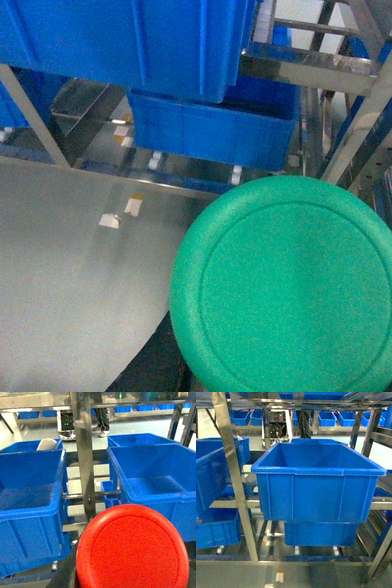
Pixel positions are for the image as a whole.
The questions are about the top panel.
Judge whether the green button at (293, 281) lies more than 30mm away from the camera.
Yes
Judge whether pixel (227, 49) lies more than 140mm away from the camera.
Yes
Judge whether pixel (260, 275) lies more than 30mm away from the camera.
Yes
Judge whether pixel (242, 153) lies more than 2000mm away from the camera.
No
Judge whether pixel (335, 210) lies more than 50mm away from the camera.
Yes
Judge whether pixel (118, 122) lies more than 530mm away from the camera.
Yes
